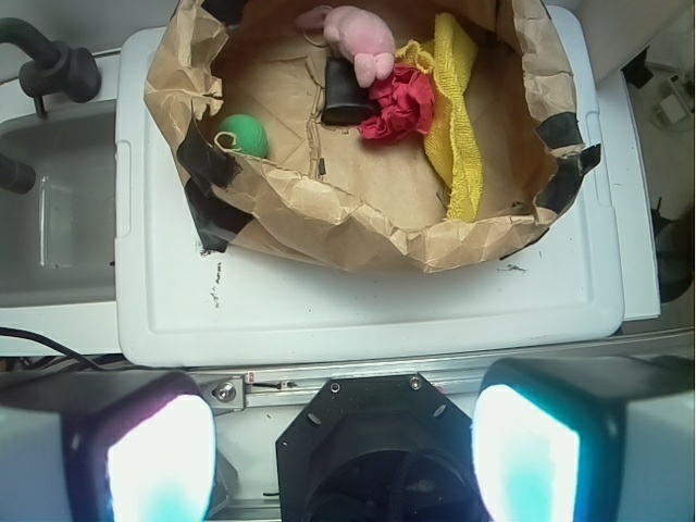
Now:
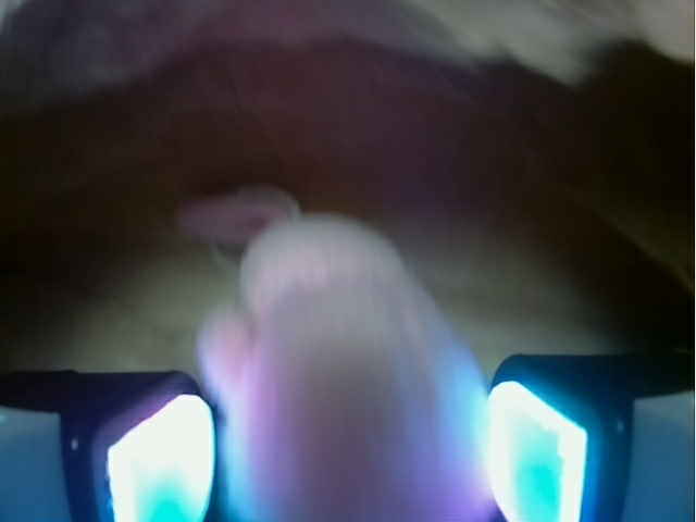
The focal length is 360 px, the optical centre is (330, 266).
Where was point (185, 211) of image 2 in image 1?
[281, 23]
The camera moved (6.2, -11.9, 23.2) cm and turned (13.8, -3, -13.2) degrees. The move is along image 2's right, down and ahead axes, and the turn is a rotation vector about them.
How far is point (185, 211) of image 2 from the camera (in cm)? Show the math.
Same point in image 1: (281, 23)
Lens distortion: too large to triangulate
Depth ≈ 11.6 cm
